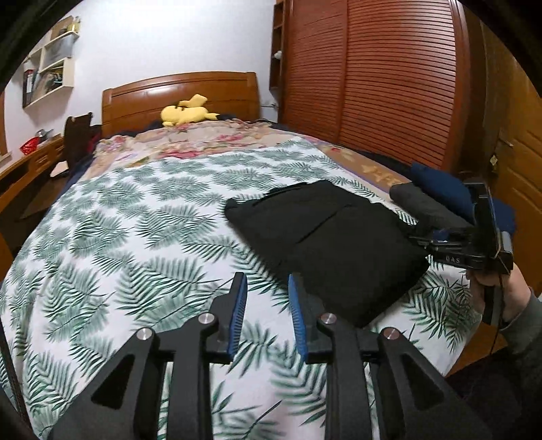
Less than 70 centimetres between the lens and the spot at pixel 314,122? No.
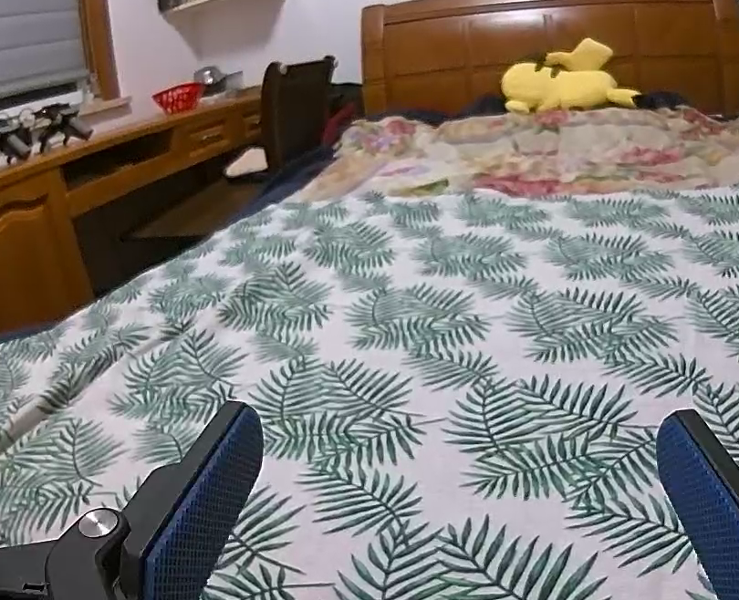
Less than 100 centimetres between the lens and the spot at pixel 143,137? No.
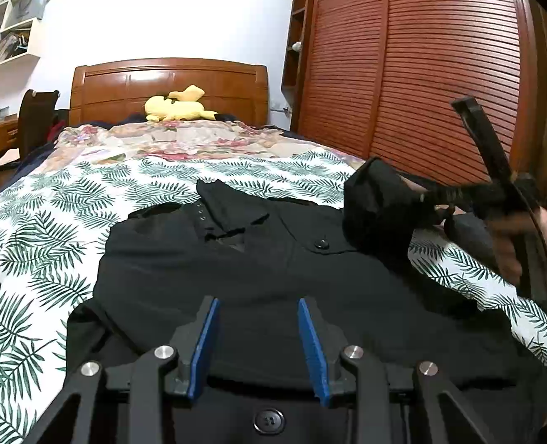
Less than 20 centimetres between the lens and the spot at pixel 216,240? No.
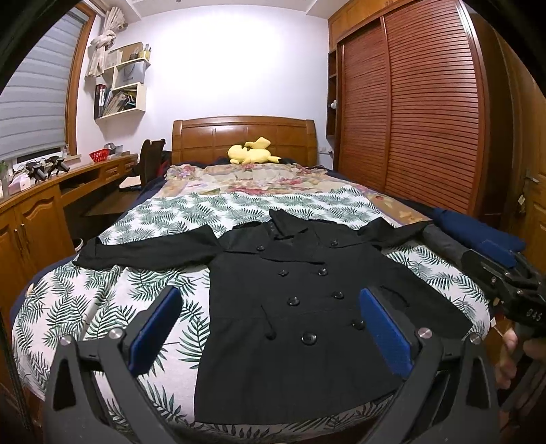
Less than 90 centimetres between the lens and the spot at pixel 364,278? Yes.
